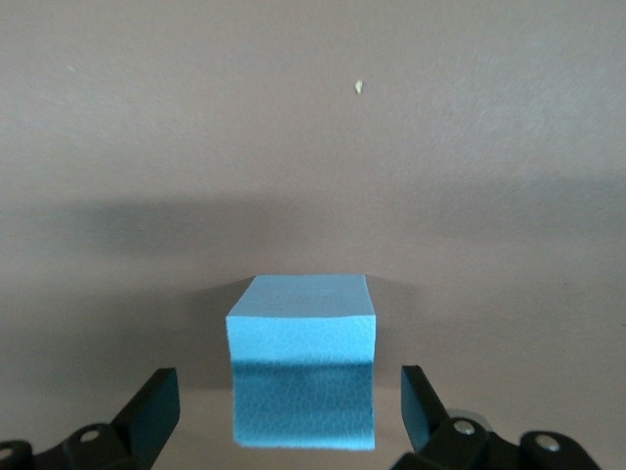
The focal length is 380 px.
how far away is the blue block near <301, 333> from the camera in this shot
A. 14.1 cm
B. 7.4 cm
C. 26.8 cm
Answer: A
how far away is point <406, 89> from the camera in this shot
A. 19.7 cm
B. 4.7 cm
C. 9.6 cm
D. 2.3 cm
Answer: A
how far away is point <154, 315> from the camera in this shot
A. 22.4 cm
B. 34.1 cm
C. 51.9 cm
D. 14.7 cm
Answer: A
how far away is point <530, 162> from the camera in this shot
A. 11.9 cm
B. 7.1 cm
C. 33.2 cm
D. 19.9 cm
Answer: D
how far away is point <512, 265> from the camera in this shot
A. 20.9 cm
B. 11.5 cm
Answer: A
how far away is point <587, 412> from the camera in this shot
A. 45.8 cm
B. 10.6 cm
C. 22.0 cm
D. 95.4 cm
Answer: C
